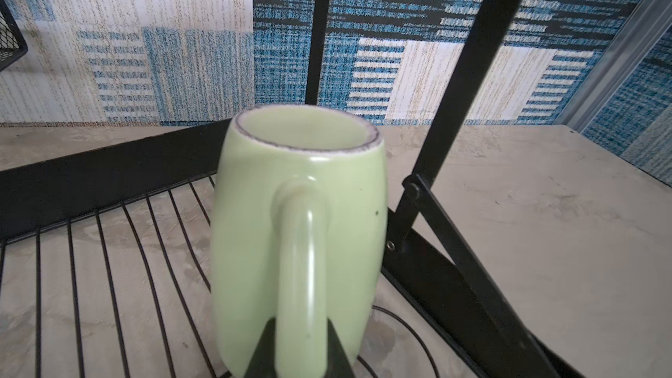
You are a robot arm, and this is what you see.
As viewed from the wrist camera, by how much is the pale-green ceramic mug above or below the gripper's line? 4.8 cm up
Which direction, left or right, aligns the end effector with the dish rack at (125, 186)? left
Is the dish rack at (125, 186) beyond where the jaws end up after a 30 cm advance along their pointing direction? no
